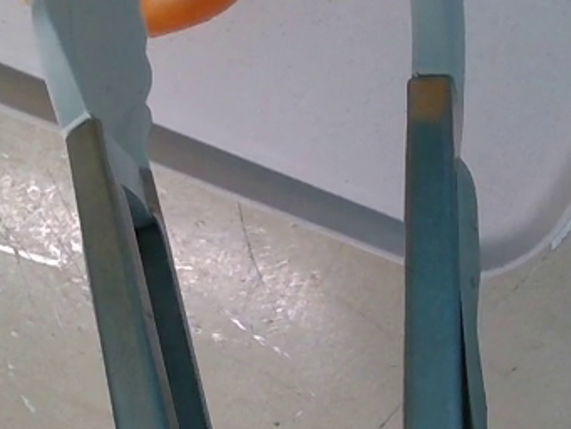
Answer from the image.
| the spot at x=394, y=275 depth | 23.8 cm |
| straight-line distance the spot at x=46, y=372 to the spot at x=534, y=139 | 20.3 cm |
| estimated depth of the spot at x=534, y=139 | 21.4 cm |
